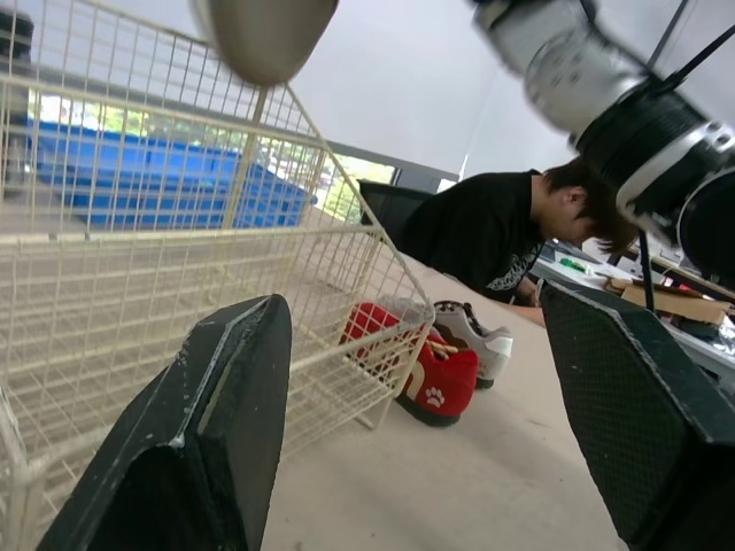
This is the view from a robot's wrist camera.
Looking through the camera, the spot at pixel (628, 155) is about 264 mm away.
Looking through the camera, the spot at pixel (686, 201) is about 251 mm away.
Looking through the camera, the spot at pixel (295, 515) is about 244 mm away.
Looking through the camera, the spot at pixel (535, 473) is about 351 mm away.
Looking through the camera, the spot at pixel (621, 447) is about 68 mm away.
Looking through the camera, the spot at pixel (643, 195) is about 266 mm away.
